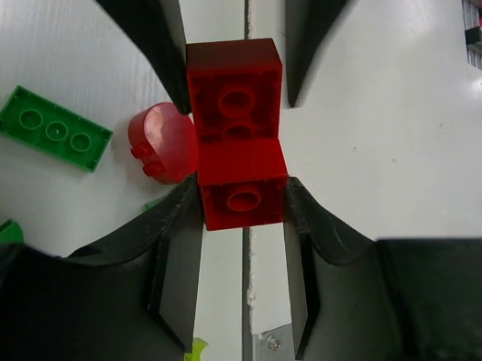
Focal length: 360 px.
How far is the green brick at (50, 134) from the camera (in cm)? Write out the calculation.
True size ≈ 3.0 cm
Endpoints: (43, 150), (63, 108)
Apparent size = √((63 - 43)² + (150 - 108)²) = 47 px
Distance from the camera = focal length × true size / apparent size = 360 × 3.0 / 47 = 23.0 cm
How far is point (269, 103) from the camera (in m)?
0.132
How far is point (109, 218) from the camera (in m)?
0.255
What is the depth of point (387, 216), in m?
0.453
